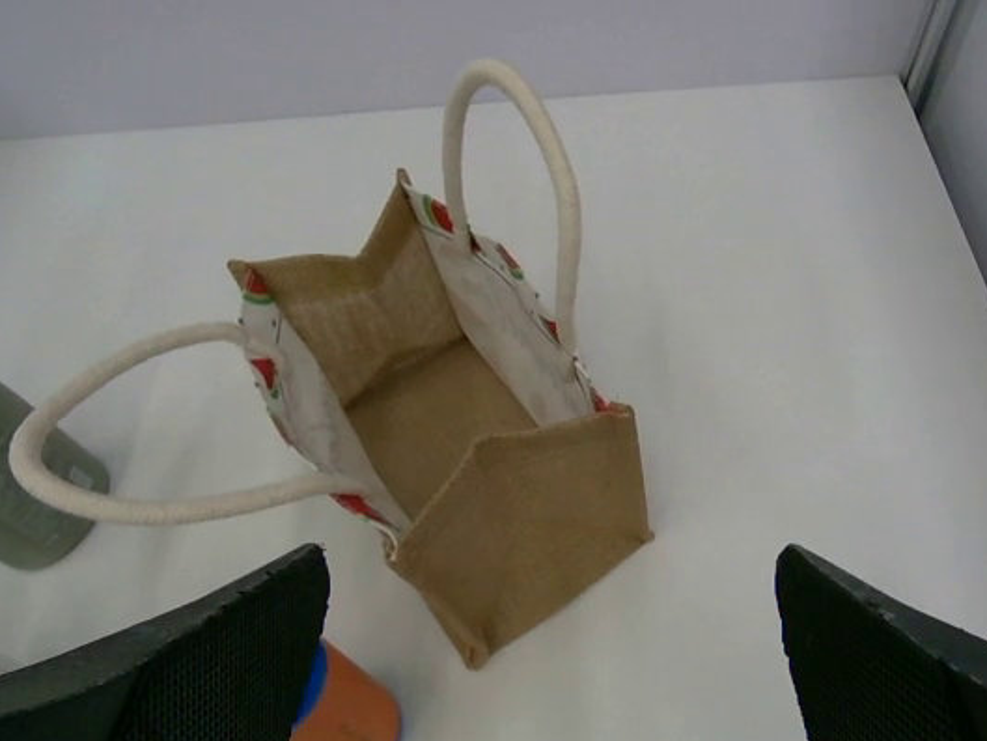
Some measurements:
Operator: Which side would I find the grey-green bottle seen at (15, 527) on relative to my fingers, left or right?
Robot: Left
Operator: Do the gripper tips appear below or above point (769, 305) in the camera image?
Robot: Below
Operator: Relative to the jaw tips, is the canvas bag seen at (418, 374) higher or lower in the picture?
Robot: Higher
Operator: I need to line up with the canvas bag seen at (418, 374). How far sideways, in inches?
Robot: 4.0 in to the left
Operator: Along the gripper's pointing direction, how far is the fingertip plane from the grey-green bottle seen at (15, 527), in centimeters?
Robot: Roughly 17.0 cm
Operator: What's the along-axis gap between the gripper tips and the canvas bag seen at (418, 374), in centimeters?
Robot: Roughly 30.4 cm
